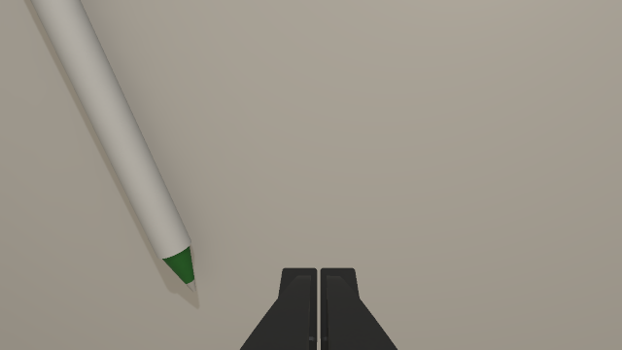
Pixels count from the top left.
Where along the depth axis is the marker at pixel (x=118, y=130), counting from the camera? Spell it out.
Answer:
five inches
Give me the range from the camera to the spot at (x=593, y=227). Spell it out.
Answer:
six inches
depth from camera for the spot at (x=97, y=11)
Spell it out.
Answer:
five inches
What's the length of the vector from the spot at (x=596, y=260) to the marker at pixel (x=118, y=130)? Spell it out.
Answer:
seven inches
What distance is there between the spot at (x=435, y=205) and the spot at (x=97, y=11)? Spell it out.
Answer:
five inches
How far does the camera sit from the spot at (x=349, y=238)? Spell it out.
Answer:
six inches
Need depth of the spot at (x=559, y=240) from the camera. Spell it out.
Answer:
six inches
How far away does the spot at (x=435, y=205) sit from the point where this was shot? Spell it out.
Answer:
six inches
